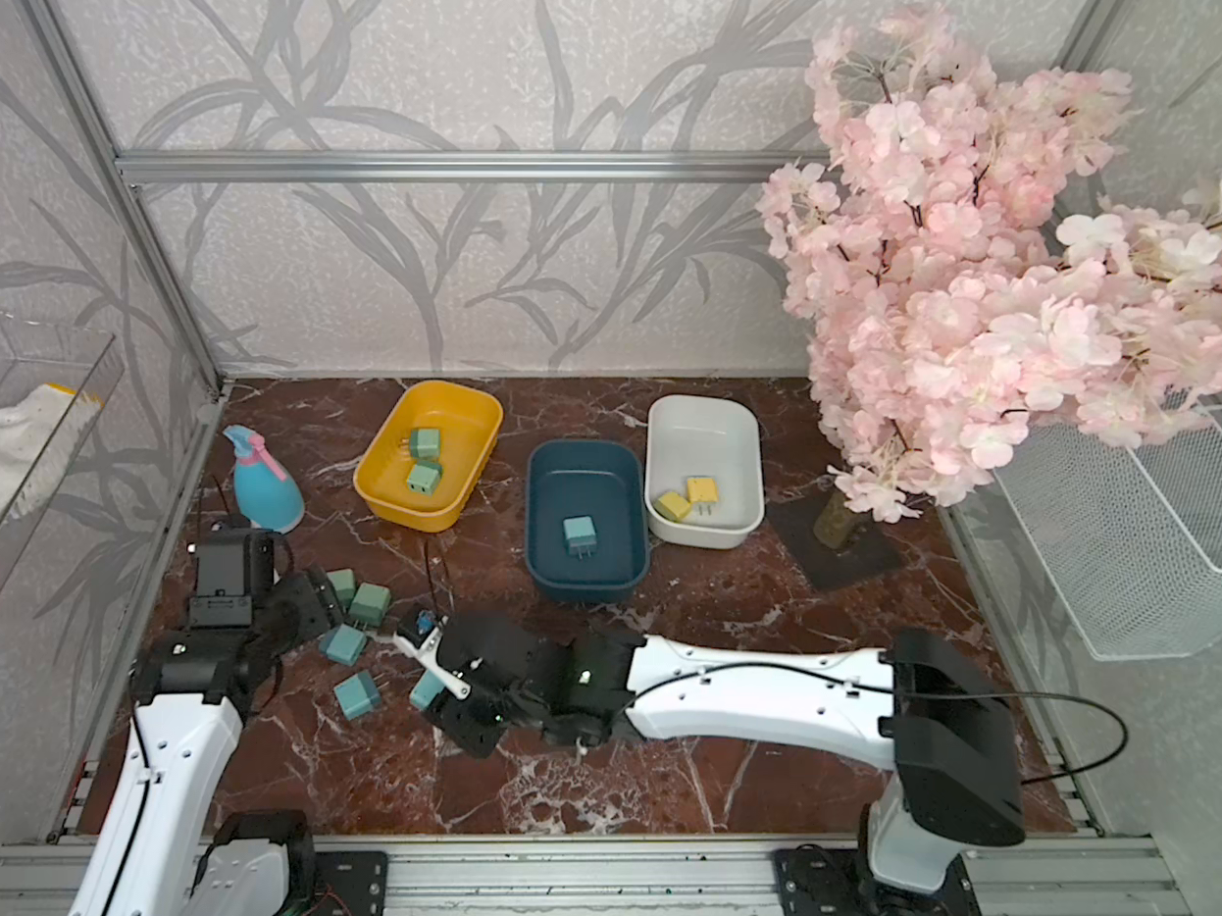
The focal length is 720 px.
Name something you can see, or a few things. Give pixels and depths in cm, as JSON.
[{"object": "teal plug", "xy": [580, 534], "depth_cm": 99.9}, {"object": "yellow plug", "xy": [703, 492], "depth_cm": 105.1}, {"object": "green plug", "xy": [423, 478], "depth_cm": 106.4}, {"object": "aluminium front rail", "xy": [1036, 891], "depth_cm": 76.6}, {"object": "yellow plastic storage box", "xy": [419, 470], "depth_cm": 108.0}, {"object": "white work glove", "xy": [4, 463], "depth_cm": 69.4}]
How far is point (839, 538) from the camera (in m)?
0.992
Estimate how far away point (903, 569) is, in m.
1.002
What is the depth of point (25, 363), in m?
0.827
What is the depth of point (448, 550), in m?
1.020
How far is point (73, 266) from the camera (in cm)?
91.6
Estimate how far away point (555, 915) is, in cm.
74.1
